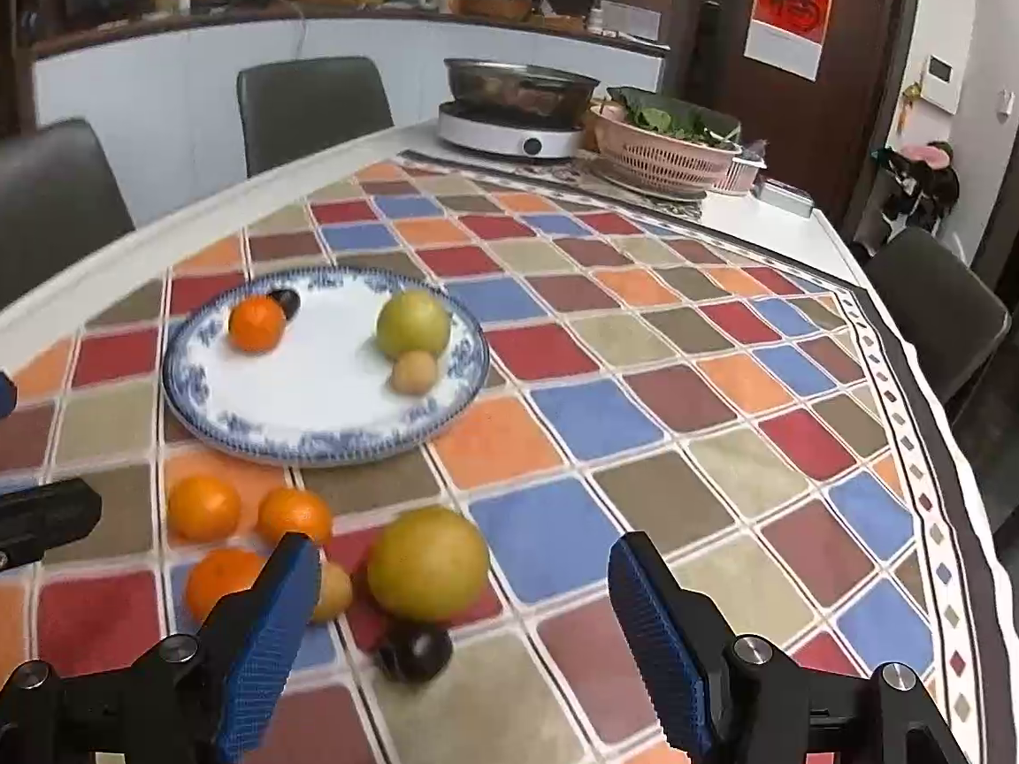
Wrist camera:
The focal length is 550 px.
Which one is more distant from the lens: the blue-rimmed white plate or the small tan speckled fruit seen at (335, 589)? the blue-rimmed white plate
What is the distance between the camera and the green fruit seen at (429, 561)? 20.5 cm
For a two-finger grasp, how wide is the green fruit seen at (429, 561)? 4.7 cm
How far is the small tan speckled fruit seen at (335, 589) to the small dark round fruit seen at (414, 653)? 4.4 cm
